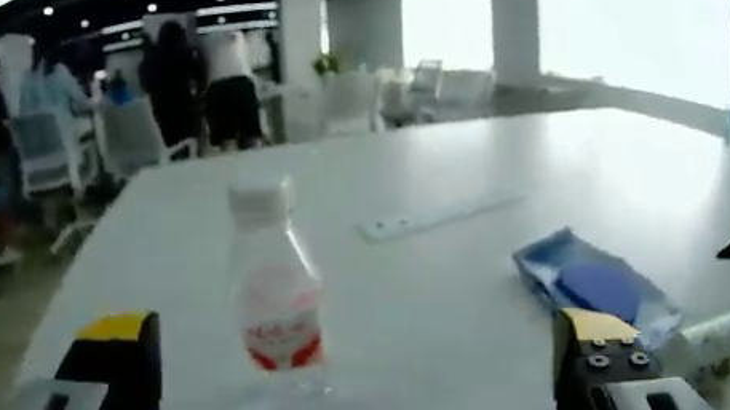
Q1. Measure the width of the white cap from the image. Measure in m.
A1. 0.031

Q2. Determine the distance from the white cap at 261,197 to the bottle at 273,287. Measure in m.
A2. 0.048

Q3. Quick one: depth of the bottle at 273,287, in m?
A3. 0.164

